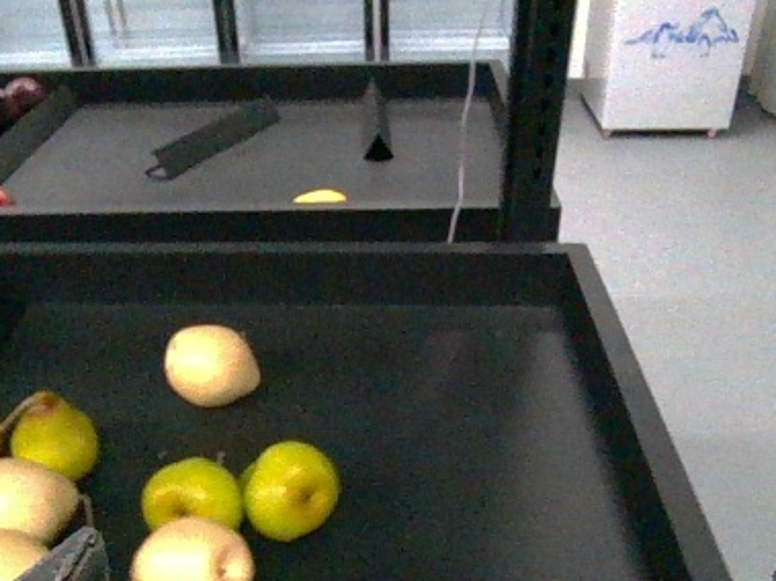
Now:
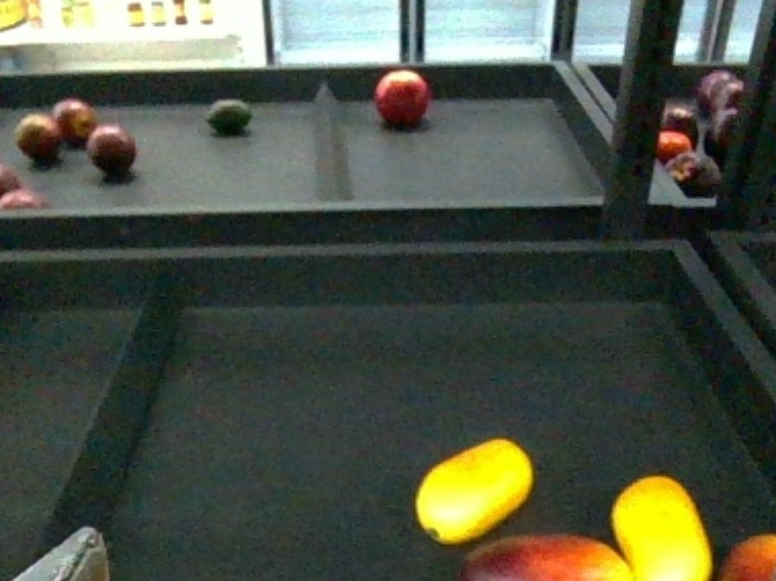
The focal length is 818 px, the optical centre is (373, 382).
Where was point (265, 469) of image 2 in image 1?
hidden
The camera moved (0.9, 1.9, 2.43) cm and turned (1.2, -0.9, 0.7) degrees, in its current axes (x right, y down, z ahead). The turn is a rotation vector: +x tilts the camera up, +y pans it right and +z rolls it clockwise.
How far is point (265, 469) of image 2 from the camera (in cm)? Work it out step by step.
In image 1: hidden, so can't triangulate
Depth by eye ≈ 73.9 cm
